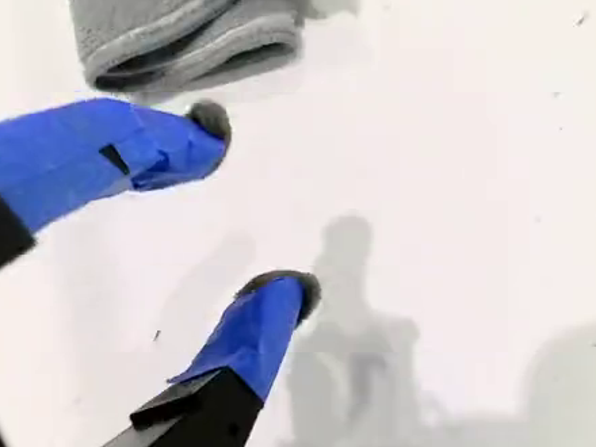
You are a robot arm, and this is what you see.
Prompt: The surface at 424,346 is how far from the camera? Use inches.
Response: roughly 8.0 inches

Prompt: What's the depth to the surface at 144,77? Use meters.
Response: roughly 0.247 meters

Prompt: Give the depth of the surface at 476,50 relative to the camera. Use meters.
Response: roughly 0.187 meters

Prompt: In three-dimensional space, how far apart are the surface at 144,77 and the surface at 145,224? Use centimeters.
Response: roughly 6.5 centimeters

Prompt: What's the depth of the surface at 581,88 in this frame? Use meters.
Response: roughly 0.171 meters

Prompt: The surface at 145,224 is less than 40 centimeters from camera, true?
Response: yep

